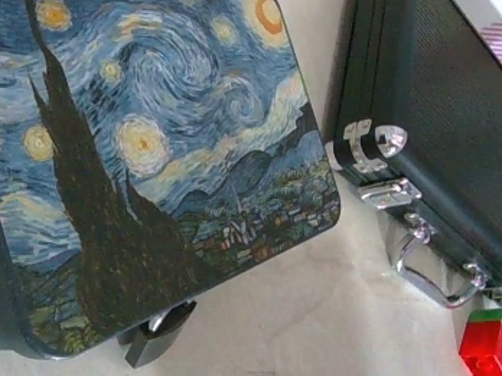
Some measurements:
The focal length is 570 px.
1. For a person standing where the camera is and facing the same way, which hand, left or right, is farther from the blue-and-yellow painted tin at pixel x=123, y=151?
right
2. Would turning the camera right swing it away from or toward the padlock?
away from
